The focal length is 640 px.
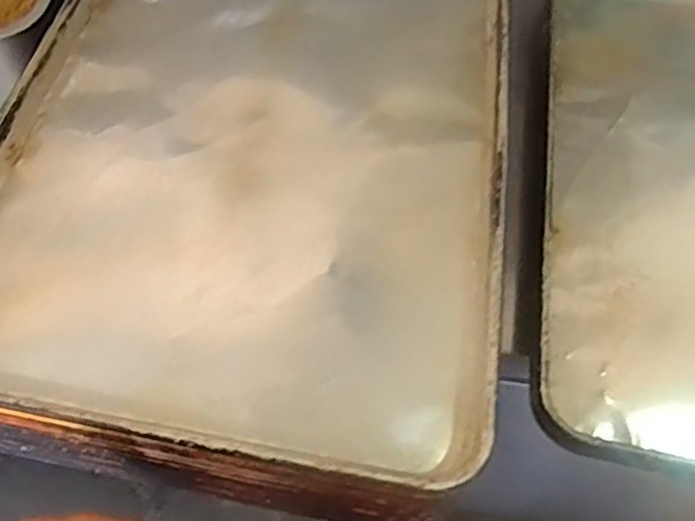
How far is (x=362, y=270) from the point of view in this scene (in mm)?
476

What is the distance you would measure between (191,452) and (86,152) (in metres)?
0.27

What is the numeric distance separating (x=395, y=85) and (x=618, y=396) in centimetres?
31.3

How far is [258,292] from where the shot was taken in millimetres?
458

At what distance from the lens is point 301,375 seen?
43.5cm

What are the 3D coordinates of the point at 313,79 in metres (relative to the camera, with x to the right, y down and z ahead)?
(-0.032, -0.160, 0.563)

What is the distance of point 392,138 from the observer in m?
0.53

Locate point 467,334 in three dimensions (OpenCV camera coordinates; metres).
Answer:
(0.078, 0.050, 0.447)

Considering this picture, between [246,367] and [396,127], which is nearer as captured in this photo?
[246,367]

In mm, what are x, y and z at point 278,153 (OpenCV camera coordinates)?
(-59, -89, 528)

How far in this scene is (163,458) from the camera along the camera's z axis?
0.41 metres

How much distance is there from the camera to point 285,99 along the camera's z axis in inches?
21.80

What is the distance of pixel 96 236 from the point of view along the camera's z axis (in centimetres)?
47.8

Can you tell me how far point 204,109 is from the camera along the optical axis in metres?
0.54

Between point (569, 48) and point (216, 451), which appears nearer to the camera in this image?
point (216, 451)

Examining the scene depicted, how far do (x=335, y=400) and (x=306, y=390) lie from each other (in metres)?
0.02

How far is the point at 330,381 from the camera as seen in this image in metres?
0.44

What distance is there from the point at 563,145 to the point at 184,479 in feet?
1.60

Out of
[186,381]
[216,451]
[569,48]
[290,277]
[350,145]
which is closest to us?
[216,451]

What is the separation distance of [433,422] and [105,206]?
0.29 meters

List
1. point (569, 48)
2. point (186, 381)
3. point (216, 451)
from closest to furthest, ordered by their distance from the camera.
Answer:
point (216, 451) < point (186, 381) < point (569, 48)

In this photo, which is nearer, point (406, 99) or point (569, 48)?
point (406, 99)

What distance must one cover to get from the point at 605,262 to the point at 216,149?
0.36 m
